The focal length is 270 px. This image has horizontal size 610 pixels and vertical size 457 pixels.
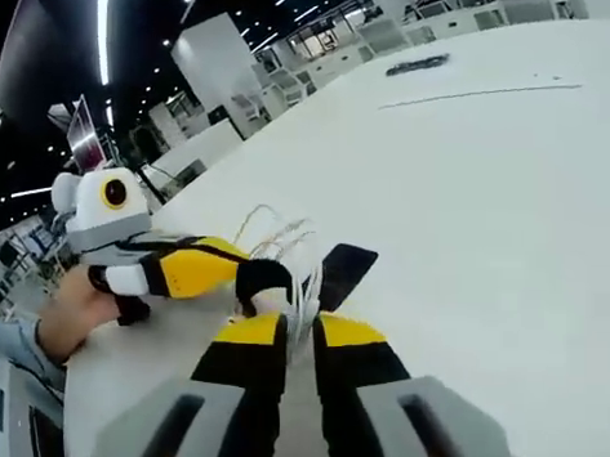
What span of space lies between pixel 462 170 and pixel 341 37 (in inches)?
227.59

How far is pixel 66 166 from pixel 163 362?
6.16 m

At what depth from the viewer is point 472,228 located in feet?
0.44

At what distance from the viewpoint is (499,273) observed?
10.5 cm

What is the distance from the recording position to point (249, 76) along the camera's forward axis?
13.431 ft

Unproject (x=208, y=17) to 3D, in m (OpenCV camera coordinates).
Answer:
(-1.775, -3.810, 3.625)

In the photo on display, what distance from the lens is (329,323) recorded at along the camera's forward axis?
107 millimetres

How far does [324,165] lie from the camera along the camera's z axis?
303 mm

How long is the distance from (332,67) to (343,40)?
120.79 inches

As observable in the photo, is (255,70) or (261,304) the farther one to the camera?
(255,70)

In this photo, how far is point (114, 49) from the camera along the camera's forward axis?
2.71 m

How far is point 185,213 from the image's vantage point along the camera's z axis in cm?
44.6

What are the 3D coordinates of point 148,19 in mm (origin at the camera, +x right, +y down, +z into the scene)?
(-2323, -3010, 2623)

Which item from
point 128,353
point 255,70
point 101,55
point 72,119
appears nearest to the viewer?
point 128,353

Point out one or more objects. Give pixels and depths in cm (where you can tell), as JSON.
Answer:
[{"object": "coiled earphones", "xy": [299, 295]}, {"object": "black Velcro strap", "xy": [347, 272], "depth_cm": 15.8}]

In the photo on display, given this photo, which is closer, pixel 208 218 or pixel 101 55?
pixel 208 218

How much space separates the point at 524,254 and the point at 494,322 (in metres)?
0.04

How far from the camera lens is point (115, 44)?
261.3 centimetres
